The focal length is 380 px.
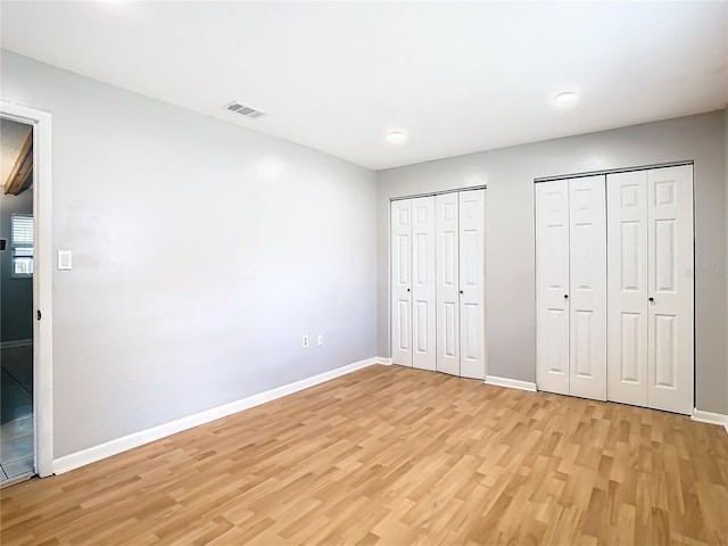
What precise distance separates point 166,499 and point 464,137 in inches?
146

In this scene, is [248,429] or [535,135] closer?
[248,429]

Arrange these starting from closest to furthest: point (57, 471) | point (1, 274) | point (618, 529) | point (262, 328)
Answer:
point (618, 529)
point (57, 471)
point (262, 328)
point (1, 274)

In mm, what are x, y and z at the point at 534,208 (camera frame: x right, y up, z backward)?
(1752, 662, -3926)

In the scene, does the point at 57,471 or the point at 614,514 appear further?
the point at 57,471

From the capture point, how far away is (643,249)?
134 inches

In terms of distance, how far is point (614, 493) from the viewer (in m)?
2.15

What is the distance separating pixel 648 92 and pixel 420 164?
2.36 meters

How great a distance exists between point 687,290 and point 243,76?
3896mm

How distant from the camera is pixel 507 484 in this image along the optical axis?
7.39 ft

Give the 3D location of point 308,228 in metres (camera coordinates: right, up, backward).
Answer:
(-0.60, 0.49, -4.14)

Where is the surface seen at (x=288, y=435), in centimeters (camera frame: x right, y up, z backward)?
(-58, -125, -294)

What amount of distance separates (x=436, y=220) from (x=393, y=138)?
48.9 inches

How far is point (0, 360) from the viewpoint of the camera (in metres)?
5.61

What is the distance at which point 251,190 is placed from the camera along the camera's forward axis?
3553 millimetres

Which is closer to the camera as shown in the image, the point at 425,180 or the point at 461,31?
the point at 461,31

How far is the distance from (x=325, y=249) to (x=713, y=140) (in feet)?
11.9

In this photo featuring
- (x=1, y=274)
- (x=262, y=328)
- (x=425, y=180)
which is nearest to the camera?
(x=262, y=328)

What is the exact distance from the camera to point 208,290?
3203 millimetres

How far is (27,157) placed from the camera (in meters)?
4.11

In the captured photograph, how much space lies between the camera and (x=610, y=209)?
355 cm

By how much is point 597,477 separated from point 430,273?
2.73 meters

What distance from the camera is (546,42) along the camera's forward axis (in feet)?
7.05
